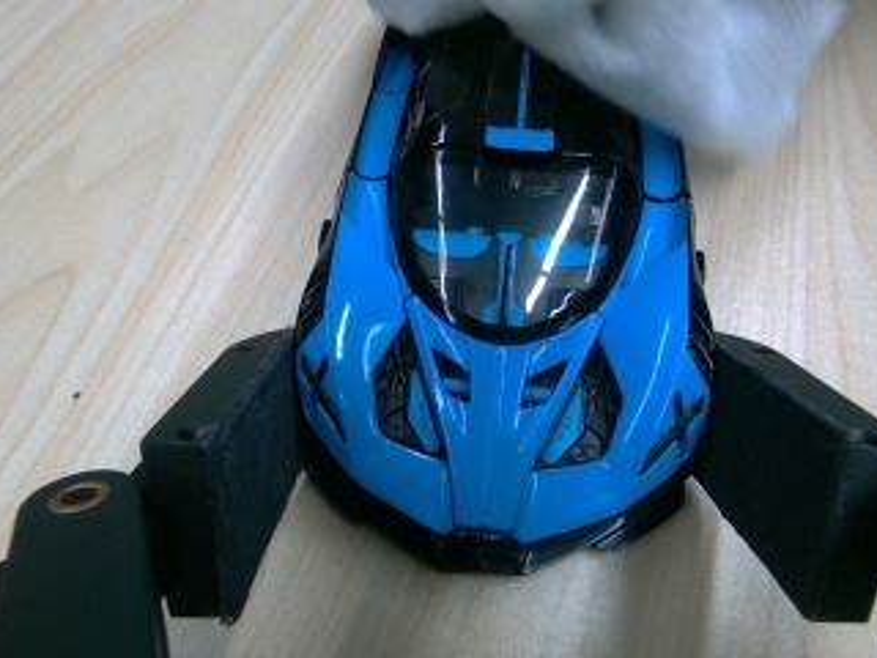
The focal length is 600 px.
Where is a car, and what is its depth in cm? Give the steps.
Location: (502, 322)
Edge pixels: (442, 568), (584, 90)
Span in the image = √((584 − 442)² + (568 − 90)²) = 499 px
Real span ≈ 7.5 cm
Depth = focal length × real span ÷ span in the image = 600 × 7.5 ÷ 499 = 9.0 cm
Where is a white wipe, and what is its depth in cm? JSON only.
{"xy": [697, 61], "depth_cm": 9.7}
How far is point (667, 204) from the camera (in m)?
0.091
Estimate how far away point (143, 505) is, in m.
0.062
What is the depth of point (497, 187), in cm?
9.0
